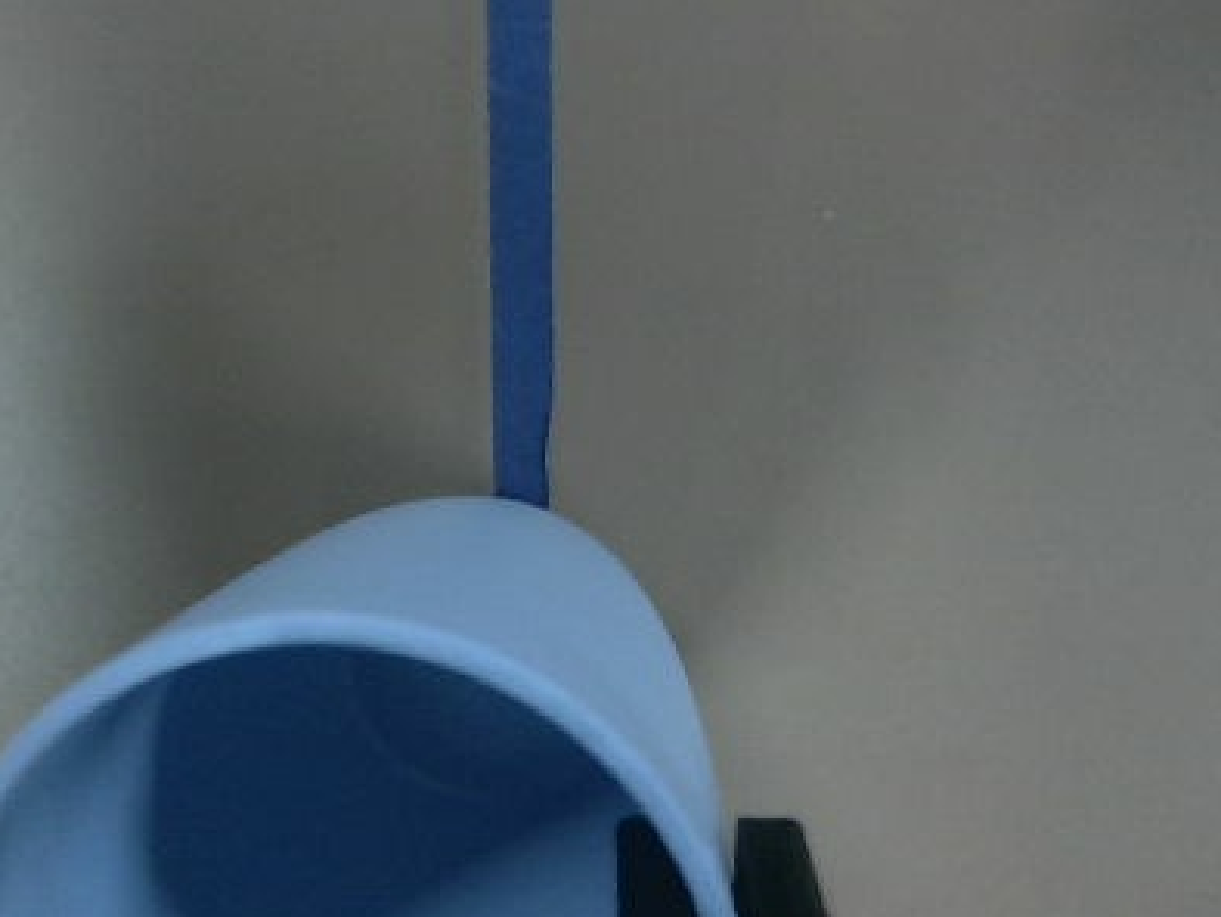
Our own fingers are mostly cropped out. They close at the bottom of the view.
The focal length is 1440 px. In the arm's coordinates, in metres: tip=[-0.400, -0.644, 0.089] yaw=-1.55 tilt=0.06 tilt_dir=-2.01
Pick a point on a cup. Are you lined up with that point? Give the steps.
Cup: at (342, 822)
Where the gripper would land: (671, 763)
Offset right in the picture ≈ -0.048 m
Offset up in the picture ≈ -0.014 m
Picture right, in the arm's axes = (cos(yaw), sin(yaw)) = (cos(-1.55), sin(-1.55)) = (0.021, -1.000)
Picture up, in the arm's axes = (-sin(yaw), cos(yaw)) = (1.000, 0.021)
Move = offset right × picture right + offset up × picture up = -0.048 × (0.021, -1.000) + (-0.014) × (1.000, 0.021) = (-0.015, 0.048) m
New position = tip + move = (-0.400, -0.644) + (-0.015, 0.048) = (-0.415, -0.596) m
Distance to move = √((-0.015)² + 0.048²) = 0.050 m
Lined up (within 0.02 m)? 0.050 ≥ 0.02, so no
